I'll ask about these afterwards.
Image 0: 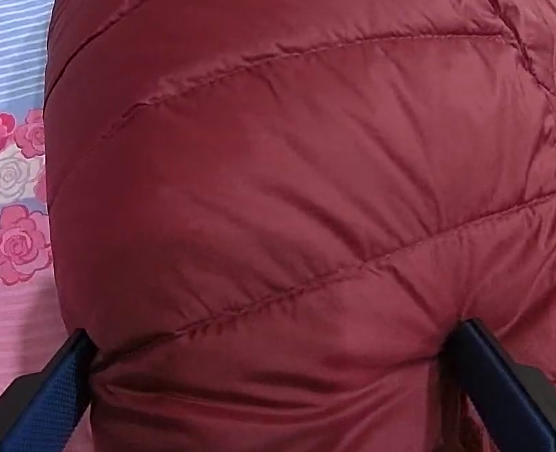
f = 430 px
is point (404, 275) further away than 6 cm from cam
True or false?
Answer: True
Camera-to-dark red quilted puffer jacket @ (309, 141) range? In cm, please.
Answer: Approx. 9.7 cm
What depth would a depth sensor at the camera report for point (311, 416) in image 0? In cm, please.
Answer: Approx. 8.8 cm
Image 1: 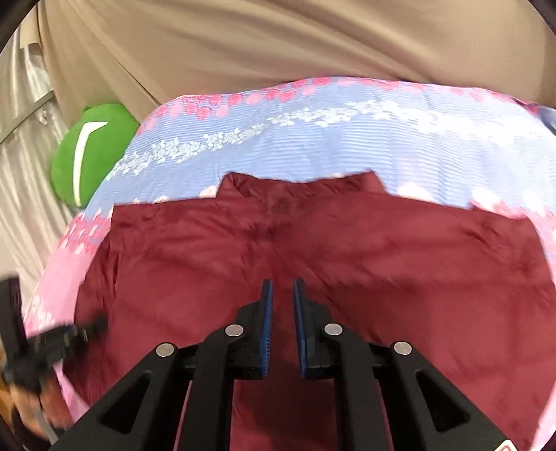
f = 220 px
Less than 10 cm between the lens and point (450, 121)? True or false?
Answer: False
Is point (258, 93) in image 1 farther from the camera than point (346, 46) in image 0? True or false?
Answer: True
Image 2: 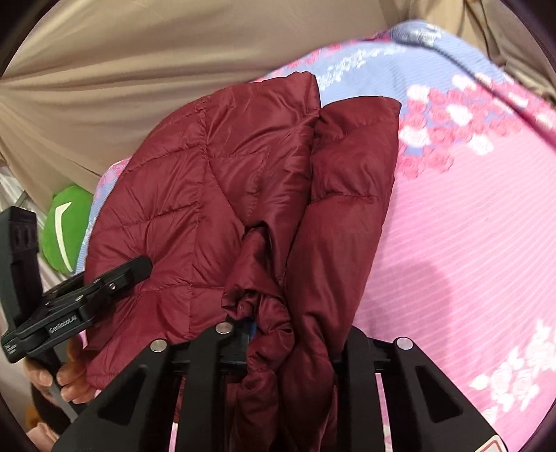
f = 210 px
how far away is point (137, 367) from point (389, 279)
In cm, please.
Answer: Approx. 15.8 cm
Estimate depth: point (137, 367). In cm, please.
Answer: Approx. 4.9 cm
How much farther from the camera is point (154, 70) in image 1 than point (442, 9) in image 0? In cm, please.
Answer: 27.9 cm
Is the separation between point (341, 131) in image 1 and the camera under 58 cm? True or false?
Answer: True
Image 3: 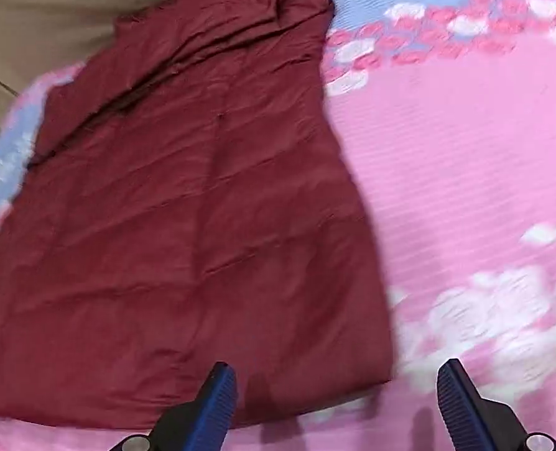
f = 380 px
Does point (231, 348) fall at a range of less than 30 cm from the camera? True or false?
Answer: True
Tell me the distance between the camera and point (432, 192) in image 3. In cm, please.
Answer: Approx. 17.8 cm
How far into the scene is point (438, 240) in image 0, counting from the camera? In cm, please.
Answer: Approx. 10.4 cm
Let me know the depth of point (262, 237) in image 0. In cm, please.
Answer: Approx. 9.2 cm
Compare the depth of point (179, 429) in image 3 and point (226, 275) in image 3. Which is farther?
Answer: Point (226, 275) in image 3
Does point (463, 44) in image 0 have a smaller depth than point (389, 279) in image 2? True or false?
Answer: True
